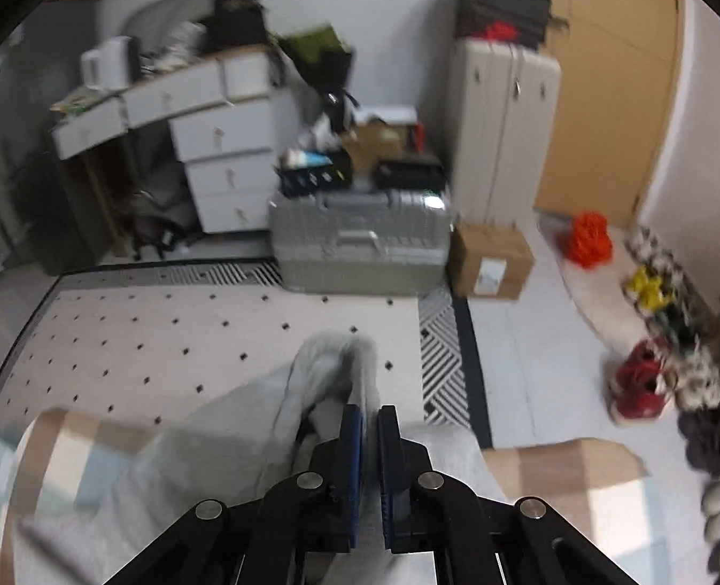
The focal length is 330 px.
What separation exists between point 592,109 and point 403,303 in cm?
124.1

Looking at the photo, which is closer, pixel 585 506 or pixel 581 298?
pixel 585 506

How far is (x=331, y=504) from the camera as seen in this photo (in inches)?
2.83

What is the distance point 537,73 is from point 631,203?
109.2cm

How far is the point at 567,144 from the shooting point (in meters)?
1.169

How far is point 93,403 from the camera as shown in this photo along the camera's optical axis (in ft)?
2.479

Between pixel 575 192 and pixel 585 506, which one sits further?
pixel 575 192

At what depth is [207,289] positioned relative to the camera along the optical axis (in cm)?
108.7

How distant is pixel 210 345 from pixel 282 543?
0.976m

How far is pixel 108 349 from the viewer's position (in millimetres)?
901

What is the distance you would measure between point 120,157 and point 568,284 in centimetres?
196.1

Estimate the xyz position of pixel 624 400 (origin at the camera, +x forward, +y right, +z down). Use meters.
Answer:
(0.650, 0.736, 0.278)

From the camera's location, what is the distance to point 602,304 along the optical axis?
3.239 feet

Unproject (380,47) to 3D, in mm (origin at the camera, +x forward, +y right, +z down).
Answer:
(1018, 74, -970)

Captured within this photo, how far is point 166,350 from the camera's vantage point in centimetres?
90.5

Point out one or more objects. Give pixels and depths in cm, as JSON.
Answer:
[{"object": "cardboard box", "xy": [493, 262], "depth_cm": 94.0}, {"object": "silver suitcase", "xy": [360, 241], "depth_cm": 90.2}]

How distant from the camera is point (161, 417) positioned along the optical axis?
743 mm

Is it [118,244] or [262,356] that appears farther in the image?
[118,244]
